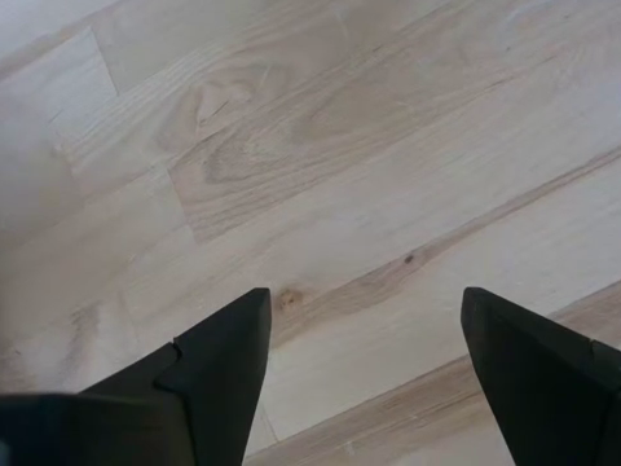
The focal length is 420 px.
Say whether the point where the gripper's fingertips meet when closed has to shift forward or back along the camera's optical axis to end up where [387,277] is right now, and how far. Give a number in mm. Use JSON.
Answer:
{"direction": "forward", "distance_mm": 71}

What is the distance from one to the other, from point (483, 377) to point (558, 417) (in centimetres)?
2.6

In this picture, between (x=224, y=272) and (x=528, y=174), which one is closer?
(x=528, y=174)

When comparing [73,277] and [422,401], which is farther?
[73,277]

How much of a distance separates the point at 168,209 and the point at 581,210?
0.185 meters

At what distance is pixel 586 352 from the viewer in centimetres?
6.7

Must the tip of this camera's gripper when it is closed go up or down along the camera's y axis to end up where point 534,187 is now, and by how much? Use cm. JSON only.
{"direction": "up", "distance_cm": 3.9}

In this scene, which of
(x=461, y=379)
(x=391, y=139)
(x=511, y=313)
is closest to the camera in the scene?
(x=511, y=313)

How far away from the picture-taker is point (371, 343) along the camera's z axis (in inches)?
6.99

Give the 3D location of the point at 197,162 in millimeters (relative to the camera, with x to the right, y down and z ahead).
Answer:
(-55, -35, 209)

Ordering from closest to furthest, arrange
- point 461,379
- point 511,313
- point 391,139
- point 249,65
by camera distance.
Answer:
point 511,313, point 461,379, point 391,139, point 249,65

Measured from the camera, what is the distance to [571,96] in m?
0.171

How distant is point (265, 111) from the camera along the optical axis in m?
0.204

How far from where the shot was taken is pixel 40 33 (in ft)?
0.796

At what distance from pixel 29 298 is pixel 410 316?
19.3 cm

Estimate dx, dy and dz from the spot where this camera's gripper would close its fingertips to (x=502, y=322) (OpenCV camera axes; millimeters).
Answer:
(24, -2, -25)

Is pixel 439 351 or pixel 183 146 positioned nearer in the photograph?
pixel 439 351

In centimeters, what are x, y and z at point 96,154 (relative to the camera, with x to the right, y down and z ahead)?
(-11.1, -4.1, 22.3)

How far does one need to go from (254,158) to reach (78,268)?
10.6cm

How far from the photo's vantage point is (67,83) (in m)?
0.234

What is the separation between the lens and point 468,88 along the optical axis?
0.182 meters

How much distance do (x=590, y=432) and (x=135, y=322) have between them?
0.193 metres

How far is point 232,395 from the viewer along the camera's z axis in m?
0.077

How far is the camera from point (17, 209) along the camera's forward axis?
23.0 centimetres

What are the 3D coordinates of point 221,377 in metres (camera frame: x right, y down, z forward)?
(-0.015, 0.024, 0.071)

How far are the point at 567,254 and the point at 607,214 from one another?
23 millimetres

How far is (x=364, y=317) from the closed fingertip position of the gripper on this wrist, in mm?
73
